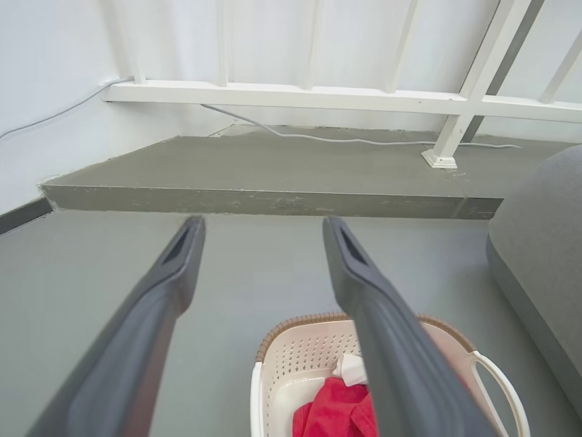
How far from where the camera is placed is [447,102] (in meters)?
0.719

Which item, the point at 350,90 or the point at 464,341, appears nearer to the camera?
the point at 464,341

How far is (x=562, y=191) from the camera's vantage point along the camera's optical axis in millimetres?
474

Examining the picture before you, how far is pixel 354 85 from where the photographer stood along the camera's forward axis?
0.913 m

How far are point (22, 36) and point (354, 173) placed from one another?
748mm

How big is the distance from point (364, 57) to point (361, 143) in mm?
245

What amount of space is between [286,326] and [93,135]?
2.042 ft

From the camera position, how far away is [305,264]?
637 millimetres

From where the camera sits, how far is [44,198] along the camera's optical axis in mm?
624

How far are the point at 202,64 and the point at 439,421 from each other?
884 mm

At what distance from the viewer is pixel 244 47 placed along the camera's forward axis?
0.802 metres

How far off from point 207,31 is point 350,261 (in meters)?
0.839

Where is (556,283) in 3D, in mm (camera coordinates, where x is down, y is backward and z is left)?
(95, -467, -388)

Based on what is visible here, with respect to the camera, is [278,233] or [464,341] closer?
[464,341]

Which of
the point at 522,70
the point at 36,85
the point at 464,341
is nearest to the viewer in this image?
the point at 464,341

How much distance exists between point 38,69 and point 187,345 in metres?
0.584

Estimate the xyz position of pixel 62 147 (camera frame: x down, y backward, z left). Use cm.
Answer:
(-16.1, -59.7, 51.6)

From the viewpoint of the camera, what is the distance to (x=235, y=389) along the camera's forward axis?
1.475 feet

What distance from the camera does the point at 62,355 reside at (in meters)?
0.437

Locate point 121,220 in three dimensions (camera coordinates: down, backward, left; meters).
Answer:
(0.004, -0.661, 0.404)

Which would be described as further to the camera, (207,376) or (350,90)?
(350,90)

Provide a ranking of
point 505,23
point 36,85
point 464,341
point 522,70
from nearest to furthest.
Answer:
point 464,341 → point 36,85 → point 505,23 → point 522,70

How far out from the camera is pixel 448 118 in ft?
2.576
